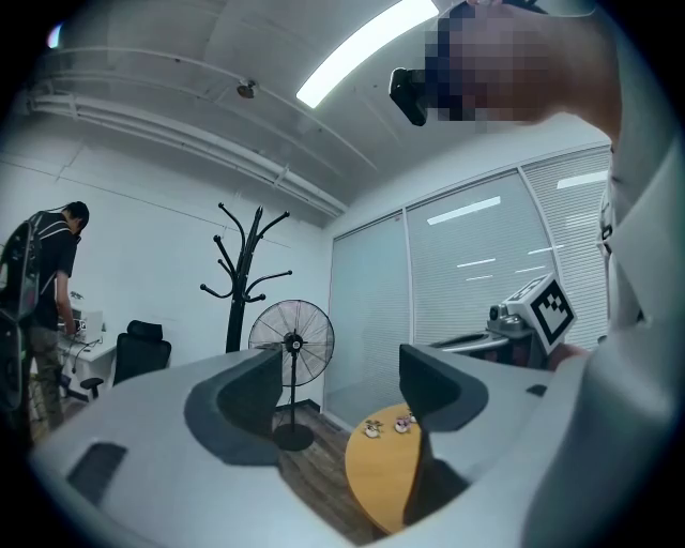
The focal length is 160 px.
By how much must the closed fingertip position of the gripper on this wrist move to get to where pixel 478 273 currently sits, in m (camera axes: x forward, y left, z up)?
(0.819, -0.950, 0.042)

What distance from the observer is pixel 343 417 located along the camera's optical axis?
145.2cm

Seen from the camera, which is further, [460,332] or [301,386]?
[301,386]

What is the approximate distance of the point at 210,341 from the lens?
4.158 ft

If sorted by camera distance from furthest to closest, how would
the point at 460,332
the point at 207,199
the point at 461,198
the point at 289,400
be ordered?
the point at 289,400, the point at 207,199, the point at 461,198, the point at 460,332

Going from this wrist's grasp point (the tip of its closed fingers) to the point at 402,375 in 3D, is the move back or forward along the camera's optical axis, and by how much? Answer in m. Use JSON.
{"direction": "back", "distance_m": 0.032}

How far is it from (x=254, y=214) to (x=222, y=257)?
0.680m

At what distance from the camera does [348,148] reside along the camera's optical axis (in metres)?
2.043

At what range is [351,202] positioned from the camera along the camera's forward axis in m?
2.148

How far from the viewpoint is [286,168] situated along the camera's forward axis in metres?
1.484

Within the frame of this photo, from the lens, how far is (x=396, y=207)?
5.103 ft

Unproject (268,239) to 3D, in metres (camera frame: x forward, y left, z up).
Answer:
(1.916, 0.942, 0.415)

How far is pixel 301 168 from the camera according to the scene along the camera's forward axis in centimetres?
210.2

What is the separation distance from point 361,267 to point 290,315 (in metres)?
0.906

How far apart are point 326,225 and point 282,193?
83.7 centimetres

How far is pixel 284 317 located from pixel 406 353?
139.1 cm

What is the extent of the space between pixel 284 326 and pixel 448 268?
1.425 m

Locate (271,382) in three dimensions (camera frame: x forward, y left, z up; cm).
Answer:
(6.7, 3.5, -5.5)

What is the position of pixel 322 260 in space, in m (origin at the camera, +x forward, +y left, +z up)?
(2.323, 0.286, 0.164)

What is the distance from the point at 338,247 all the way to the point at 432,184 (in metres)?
1.345

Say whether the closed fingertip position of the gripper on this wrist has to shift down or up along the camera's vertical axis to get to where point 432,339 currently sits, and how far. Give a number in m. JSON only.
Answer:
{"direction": "down", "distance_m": 0.463}

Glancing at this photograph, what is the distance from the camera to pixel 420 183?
1409mm

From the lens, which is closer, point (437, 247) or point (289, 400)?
point (437, 247)

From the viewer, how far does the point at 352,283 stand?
71.55 inches

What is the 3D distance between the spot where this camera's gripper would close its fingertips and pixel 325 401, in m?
2.243

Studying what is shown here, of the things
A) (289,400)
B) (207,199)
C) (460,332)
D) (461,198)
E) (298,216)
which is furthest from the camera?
(298,216)

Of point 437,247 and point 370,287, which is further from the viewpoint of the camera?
point 370,287
